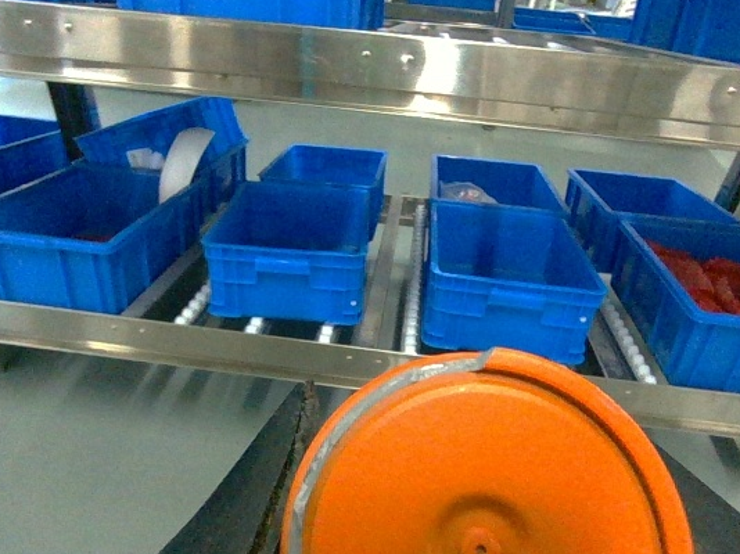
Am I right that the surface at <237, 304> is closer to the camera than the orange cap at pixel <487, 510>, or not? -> No
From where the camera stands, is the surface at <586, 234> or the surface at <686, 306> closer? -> The surface at <686, 306>
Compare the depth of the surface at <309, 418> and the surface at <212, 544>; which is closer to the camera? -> The surface at <212, 544>
